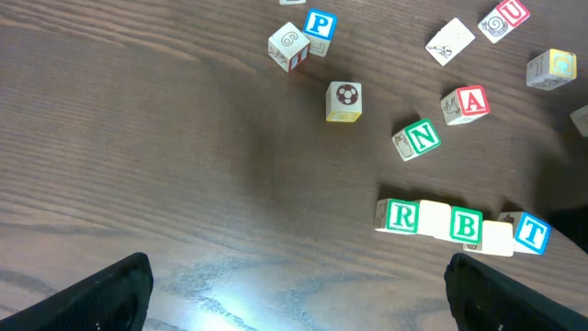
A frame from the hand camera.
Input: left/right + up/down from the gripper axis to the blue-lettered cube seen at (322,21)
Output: 2.6 cm to the right; 7.1 cm up
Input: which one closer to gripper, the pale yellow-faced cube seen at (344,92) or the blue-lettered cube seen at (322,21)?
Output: the pale yellow-faced cube
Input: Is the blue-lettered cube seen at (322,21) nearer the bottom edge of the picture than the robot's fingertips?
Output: no
